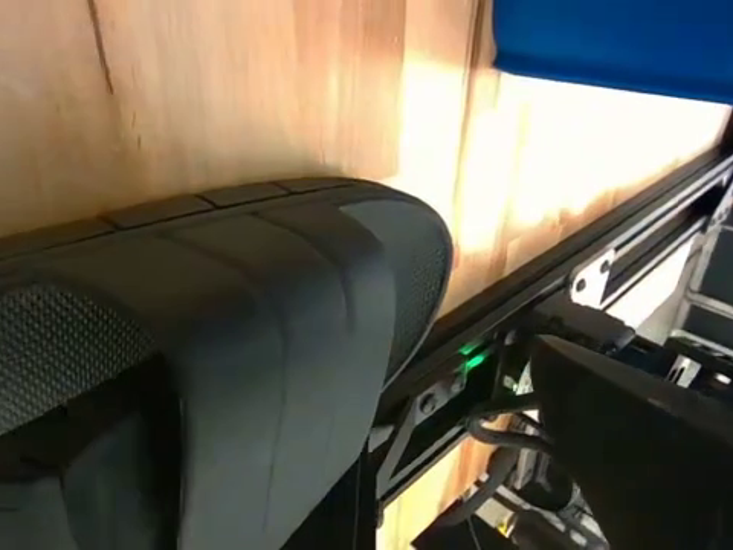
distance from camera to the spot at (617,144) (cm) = 32
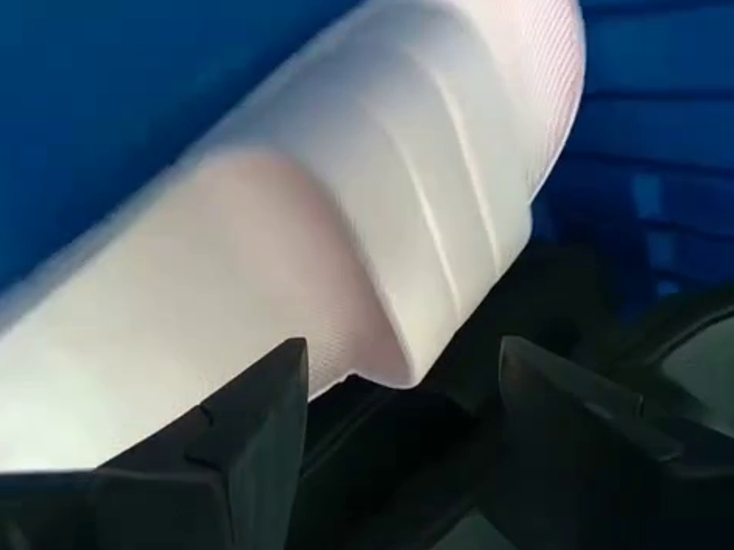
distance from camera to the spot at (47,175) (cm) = 14
